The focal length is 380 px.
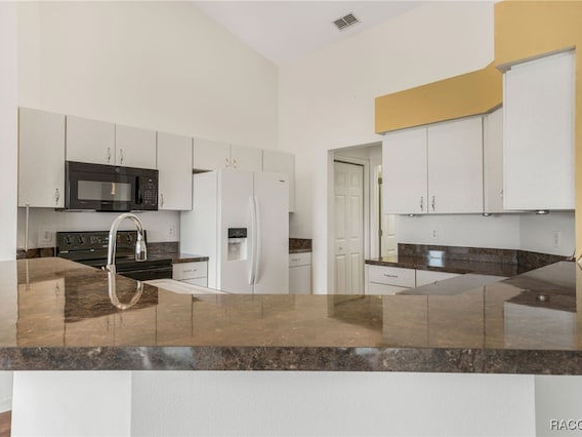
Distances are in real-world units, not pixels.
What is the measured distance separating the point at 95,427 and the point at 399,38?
4226 mm

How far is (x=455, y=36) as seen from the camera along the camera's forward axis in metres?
3.51

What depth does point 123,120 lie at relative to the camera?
382 cm

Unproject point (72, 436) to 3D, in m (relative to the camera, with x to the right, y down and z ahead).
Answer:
(-0.46, 0.46, 0.81)

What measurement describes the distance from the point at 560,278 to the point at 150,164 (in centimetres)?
339

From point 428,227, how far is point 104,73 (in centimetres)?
351

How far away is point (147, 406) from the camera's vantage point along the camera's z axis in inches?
28.2

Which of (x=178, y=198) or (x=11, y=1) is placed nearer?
(x=11, y=1)

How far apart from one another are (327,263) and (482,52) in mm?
2697

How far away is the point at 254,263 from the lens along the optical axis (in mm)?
3887

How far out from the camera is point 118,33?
12.5 ft

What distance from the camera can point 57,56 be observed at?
3396 mm

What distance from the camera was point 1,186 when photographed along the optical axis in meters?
2.59

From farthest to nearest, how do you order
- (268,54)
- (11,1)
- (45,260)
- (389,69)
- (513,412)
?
1. (268,54)
2. (389,69)
3. (11,1)
4. (45,260)
5. (513,412)

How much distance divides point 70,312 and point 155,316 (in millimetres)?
191

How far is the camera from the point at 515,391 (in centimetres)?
69

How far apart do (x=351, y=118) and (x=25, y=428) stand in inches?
158

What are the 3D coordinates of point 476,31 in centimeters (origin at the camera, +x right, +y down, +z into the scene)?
(166, -167, 335)

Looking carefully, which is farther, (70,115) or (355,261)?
(355,261)

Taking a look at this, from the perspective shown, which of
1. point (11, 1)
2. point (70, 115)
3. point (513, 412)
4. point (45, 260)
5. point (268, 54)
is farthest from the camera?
point (268, 54)

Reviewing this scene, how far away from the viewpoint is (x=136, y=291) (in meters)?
1.08

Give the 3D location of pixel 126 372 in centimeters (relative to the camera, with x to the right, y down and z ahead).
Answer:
(-32, 30, 74)
